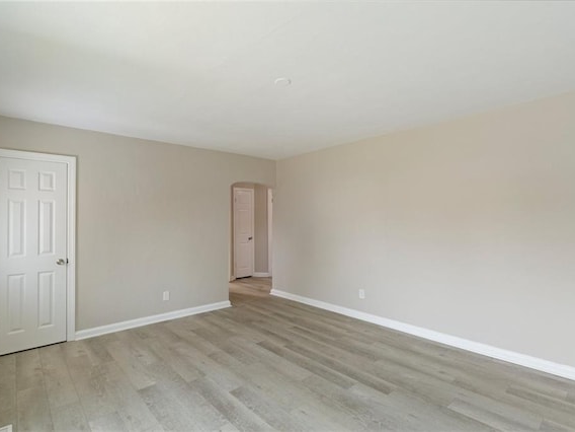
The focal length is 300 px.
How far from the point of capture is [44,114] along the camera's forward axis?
3140 mm

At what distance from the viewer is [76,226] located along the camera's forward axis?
3.60m

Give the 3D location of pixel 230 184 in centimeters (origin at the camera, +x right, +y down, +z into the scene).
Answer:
(-99, -55, 513)

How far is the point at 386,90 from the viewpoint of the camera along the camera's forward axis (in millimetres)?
2714

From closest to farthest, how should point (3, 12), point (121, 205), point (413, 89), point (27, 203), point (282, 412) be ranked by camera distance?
point (3, 12) → point (282, 412) → point (413, 89) → point (27, 203) → point (121, 205)

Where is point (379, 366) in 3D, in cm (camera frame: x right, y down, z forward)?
(89, 147, 298)

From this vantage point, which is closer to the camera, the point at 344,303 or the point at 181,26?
the point at 181,26

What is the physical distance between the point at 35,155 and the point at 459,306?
16.8 ft

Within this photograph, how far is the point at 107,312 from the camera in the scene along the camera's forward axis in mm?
3827

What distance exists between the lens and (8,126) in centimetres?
319

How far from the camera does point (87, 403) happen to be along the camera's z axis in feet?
7.55

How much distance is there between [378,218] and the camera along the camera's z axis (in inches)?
167

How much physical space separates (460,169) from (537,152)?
0.68 m

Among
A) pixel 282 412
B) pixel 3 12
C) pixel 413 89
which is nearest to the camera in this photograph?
pixel 3 12

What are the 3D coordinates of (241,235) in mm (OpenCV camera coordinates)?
(-1198, 508, 7709)

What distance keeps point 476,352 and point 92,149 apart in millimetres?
5093

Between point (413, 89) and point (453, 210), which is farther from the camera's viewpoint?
point (453, 210)

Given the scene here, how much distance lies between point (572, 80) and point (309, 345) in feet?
11.4

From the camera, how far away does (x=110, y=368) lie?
9.37ft

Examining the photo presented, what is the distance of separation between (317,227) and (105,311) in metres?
3.30

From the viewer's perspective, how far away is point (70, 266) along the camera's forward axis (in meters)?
3.55

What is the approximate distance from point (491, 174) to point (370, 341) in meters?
2.28

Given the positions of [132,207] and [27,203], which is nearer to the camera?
[27,203]
